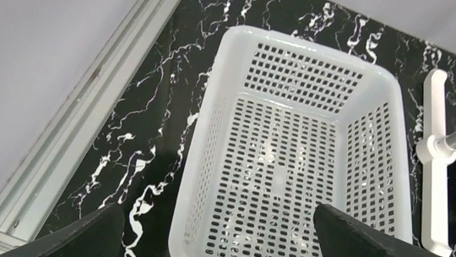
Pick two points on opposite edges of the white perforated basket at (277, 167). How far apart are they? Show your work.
Physical span ≈ 26.8 cm
Edges: (190, 146), (410, 201)
Span in pixels = √((410 - 190)² + (201 - 146)²) = 227 px
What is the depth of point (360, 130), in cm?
50.0
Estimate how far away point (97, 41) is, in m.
0.542
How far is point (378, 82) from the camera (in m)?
0.476
